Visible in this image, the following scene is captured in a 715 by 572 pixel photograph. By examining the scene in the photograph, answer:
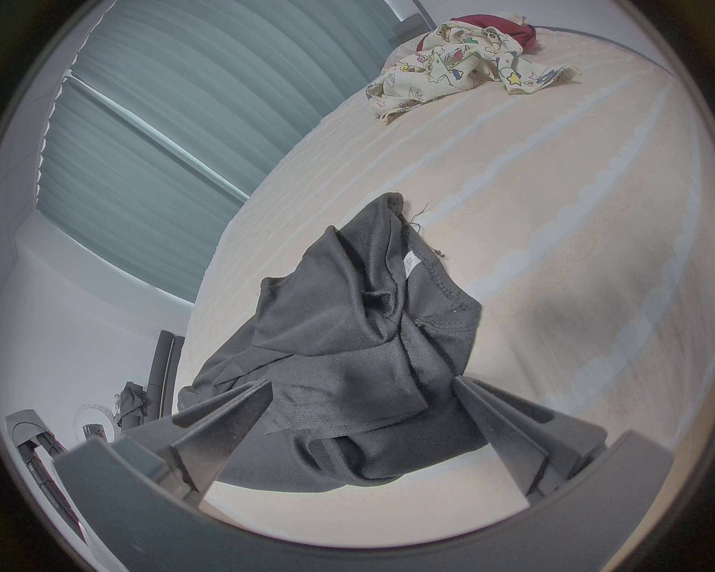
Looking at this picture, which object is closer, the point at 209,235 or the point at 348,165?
the point at 348,165

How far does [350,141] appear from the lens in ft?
1.21

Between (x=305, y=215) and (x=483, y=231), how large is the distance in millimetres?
278

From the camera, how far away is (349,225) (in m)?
0.17

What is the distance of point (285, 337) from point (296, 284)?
0.177ft

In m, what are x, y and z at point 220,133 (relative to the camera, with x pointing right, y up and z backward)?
(-0.967, 1.081, -0.953)

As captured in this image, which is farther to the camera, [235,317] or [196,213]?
[196,213]

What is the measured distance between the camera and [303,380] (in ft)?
0.46

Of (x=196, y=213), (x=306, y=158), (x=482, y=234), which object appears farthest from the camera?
(x=196, y=213)

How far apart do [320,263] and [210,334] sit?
1.427ft

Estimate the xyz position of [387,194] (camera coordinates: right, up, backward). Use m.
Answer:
(0.026, 0.077, -0.152)

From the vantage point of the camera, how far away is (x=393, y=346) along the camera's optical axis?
108 millimetres

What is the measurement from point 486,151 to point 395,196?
106 millimetres

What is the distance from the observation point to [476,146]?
0.491 feet

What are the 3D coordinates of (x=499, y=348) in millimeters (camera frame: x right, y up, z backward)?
(75, -33, -86)

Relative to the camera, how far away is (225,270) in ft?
1.89

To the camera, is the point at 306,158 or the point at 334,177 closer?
the point at 334,177

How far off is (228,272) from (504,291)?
0.65 m

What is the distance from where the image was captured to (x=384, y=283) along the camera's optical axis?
13.2cm

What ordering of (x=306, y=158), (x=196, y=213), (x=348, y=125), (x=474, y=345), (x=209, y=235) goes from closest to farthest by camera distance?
(x=474, y=345)
(x=348, y=125)
(x=306, y=158)
(x=196, y=213)
(x=209, y=235)

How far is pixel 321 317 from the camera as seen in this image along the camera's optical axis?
5.83 inches

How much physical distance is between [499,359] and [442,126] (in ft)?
0.90

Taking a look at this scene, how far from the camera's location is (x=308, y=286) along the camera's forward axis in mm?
176
